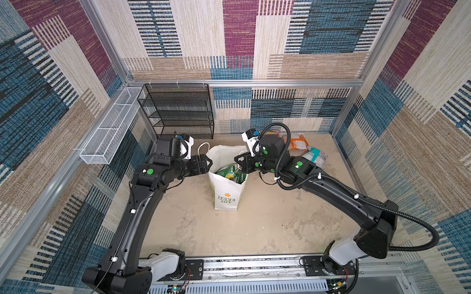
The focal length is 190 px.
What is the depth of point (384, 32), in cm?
80.9
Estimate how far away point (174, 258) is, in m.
0.62
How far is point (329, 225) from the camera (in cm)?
86.4
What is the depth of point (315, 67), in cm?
94.3
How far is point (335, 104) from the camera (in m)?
1.13
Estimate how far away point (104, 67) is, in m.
0.81
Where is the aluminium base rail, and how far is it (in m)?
(268, 275), 0.739 m
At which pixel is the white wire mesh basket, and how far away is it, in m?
(101, 148), 0.711 m
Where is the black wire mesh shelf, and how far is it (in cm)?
(177, 111), 112.9 cm
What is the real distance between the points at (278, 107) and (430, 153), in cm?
70.8
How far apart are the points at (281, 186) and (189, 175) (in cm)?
30.3
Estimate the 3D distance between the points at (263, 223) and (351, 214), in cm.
46.5
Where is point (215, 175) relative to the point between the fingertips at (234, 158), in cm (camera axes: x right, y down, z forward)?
-7.7, 6.7, 1.5
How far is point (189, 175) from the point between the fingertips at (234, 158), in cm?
18.8
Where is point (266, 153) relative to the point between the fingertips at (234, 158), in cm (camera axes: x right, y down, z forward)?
9.6, -2.0, -16.5
